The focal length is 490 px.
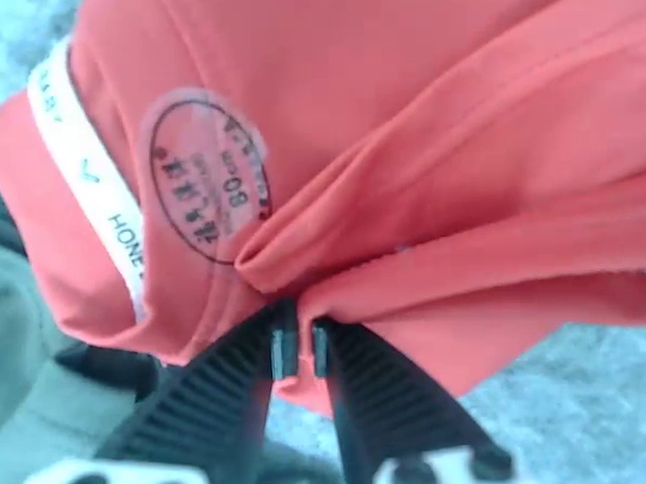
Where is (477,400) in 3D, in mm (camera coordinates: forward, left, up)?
(159, -50, -51)

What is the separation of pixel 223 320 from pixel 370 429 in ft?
0.13

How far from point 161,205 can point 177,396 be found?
36mm

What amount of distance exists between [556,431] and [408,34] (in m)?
0.14

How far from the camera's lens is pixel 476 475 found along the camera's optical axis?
74mm

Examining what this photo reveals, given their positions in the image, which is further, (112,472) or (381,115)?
(381,115)

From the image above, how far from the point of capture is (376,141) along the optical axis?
10.6 centimetres

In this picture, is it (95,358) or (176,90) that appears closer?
(176,90)

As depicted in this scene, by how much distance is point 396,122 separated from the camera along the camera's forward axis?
10.7 centimetres

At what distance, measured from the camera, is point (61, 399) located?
4.12 inches

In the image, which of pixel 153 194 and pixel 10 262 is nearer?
pixel 153 194

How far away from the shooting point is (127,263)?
10.1 cm

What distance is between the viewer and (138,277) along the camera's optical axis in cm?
10.3

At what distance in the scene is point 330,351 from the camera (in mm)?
115

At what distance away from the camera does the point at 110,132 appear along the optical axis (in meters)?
0.09

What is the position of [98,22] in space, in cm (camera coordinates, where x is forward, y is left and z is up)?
(8.9, 4.1, 4.0)

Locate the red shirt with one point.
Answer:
(416,139)

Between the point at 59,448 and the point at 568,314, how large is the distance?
12.6 centimetres
